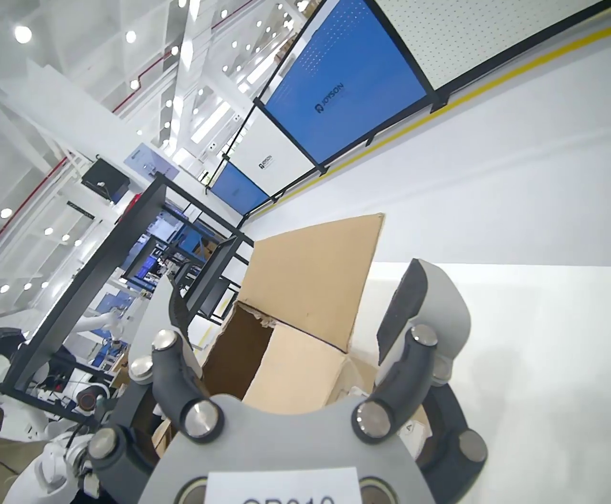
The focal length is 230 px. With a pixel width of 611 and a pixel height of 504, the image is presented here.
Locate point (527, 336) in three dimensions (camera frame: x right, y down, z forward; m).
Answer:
(0.223, 0.086, 0.212)

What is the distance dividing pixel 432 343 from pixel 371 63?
2.409 m

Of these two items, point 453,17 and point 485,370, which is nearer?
point 485,370

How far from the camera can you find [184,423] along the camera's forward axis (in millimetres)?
57

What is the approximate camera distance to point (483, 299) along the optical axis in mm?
262

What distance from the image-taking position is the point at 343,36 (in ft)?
5.727

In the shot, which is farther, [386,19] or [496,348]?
[386,19]

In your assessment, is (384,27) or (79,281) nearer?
(79,281)

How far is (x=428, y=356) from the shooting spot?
68 mm

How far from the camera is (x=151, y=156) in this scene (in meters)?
2.872

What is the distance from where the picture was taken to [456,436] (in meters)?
0.062

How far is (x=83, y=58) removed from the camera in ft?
9.311

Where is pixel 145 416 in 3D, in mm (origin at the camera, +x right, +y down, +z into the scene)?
(-48, 52, 70)

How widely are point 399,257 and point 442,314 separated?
4.217 feet

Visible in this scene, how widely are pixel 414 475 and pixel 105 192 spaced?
357.7cm

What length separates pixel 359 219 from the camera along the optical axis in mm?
220

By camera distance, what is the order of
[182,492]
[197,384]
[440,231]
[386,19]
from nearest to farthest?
1. [182,492]
2. [197,384]
3. [440,231]
4. [386,19]

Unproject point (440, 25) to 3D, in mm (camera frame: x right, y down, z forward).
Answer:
(960, -1528, 1431)

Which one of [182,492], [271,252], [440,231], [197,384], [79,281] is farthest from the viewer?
[440,231]

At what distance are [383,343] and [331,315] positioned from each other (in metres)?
0.120

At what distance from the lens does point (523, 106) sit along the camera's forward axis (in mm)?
1160

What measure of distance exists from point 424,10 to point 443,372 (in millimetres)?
2260

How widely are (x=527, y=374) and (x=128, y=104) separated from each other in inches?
208.88
